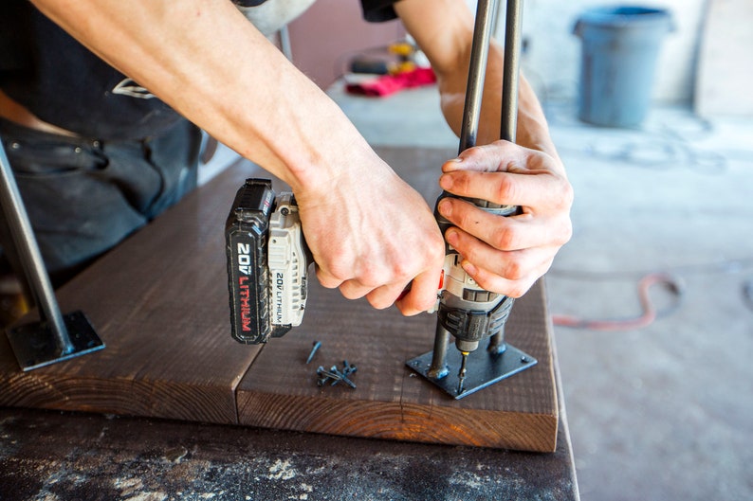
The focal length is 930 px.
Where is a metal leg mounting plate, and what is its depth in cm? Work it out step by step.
Location: (475, 368)
Edge pixels: (409, 366), (536, 362)
Apparent size = sqrt((536 - 409)^2 + (366 - 362)^2) = 127 px
Physical size: about 9.9 cm
Depth = focal length * physical size / apparent size = 930 * 9.9 / 127 = 72.5 cm
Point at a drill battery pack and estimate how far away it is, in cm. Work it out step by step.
Location: (265, 262)
Edge pixels: (263, 179), (265, 342)
Apparent size = sqrt((265 - 263)^2 + (342 - 179)^2) = 163 px
Physical size: about 11.6 cm
Depth = focal length * physical size / apparent size = 930 * 11.6 / 163 = 66.2 cm
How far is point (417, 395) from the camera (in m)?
0.705
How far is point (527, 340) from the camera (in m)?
0.755
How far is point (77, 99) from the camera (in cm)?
80.6
